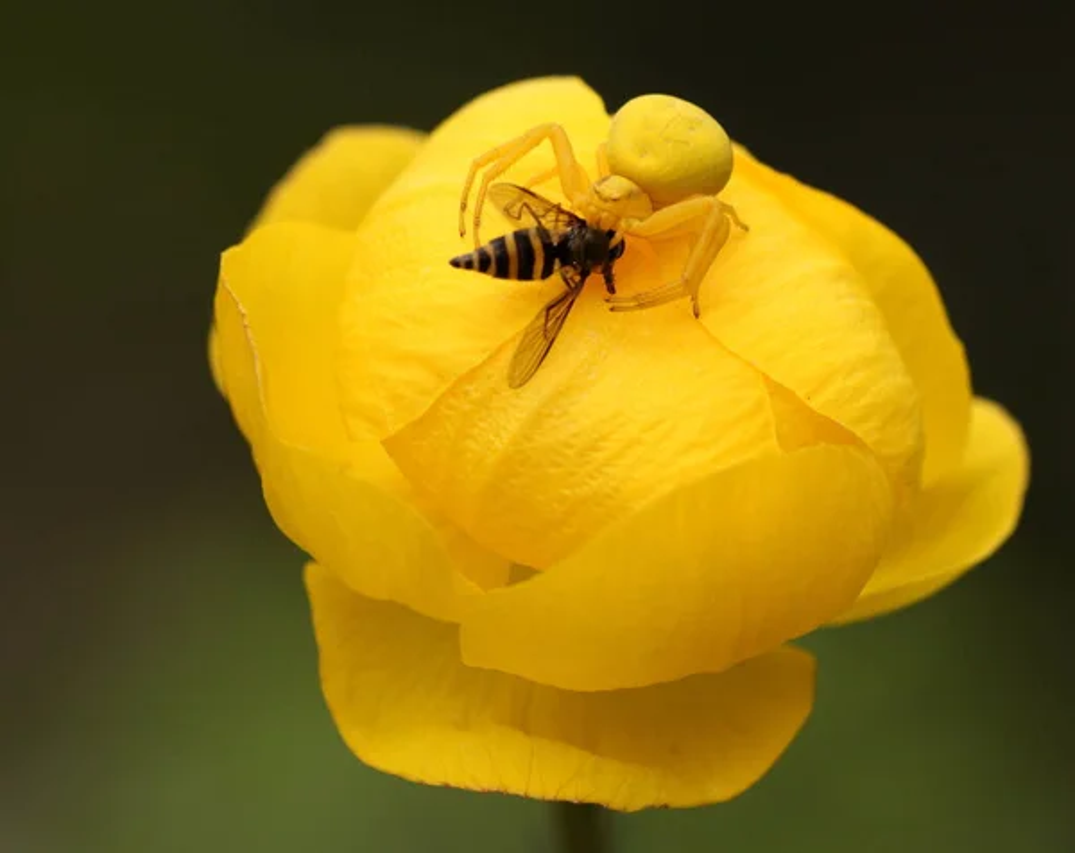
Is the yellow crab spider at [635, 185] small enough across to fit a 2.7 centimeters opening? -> yes
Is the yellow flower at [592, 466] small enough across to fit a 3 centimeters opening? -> no
